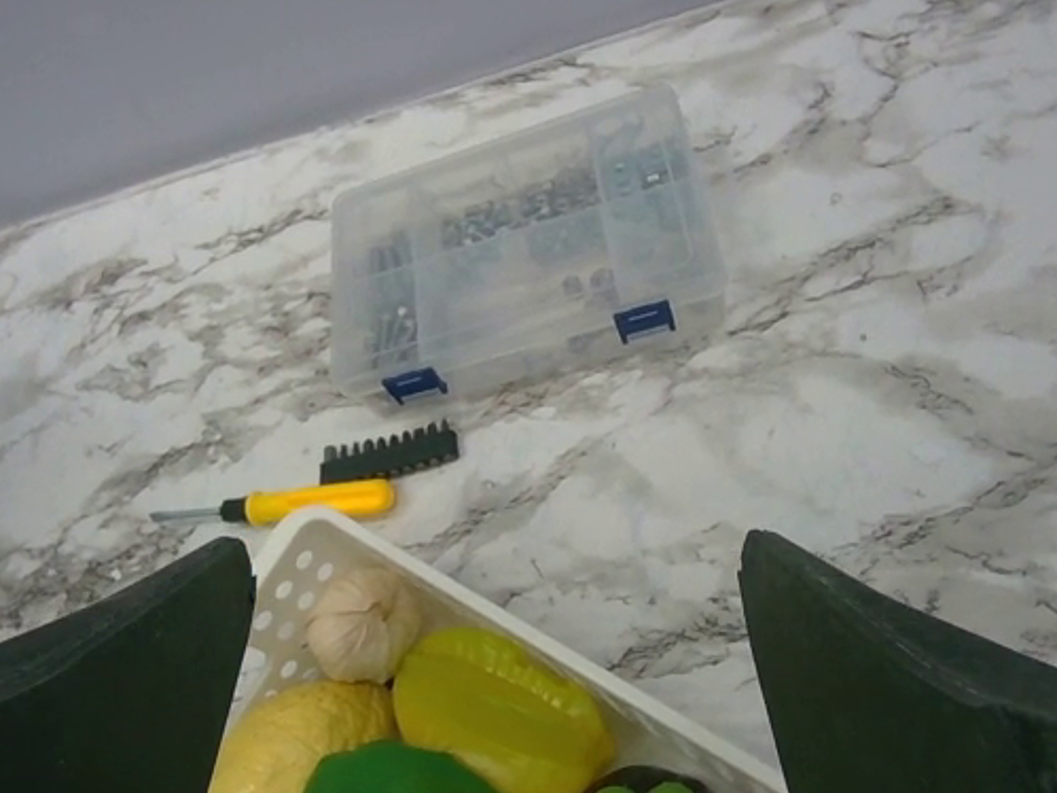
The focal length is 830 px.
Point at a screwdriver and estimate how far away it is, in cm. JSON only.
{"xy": [359, 499], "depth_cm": 41.9}
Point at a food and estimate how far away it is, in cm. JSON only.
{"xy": [475, 700], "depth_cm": 32.0}
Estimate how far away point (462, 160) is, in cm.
47.1
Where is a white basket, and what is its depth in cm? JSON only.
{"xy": [316, 545], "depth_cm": 34.8}
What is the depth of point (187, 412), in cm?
50.5
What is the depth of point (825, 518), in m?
0.36
